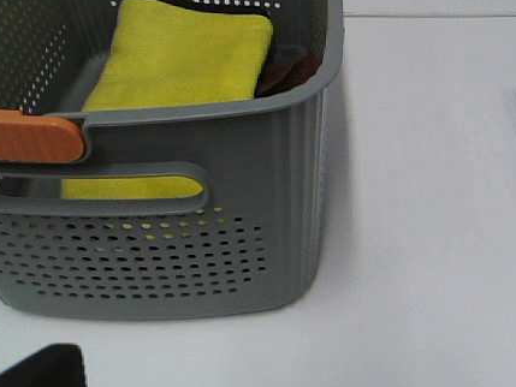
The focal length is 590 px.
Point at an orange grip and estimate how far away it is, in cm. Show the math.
Location: (11, 136)
Opposite edges: (12, 161), (16, 111)
Size in pixels = sqrt((16 - 12)^2 + (161 - 111)^2) = 50 px
True size: about 2.2 cm
Distance = focal length * true size / size in pixels = 590 * 2.2 / 50 = 26.0 cm
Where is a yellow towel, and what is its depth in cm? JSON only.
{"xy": [179, 65], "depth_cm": 51.5}
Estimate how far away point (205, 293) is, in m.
0.37
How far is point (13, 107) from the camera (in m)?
0.45
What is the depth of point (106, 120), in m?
0.25
